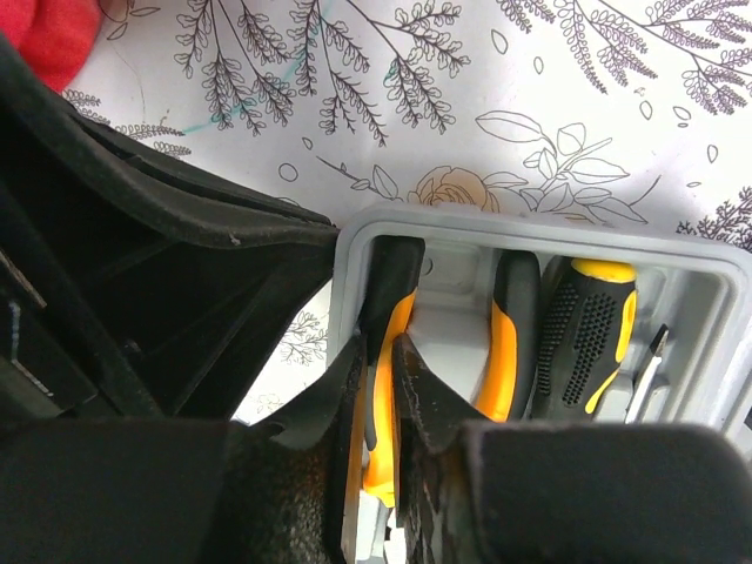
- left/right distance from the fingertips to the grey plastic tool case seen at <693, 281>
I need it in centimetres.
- Maybe 10 cm right.
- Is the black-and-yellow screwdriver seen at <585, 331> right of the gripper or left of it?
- Right, that's it.
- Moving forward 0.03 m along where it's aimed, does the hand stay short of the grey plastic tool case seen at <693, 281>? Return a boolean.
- False
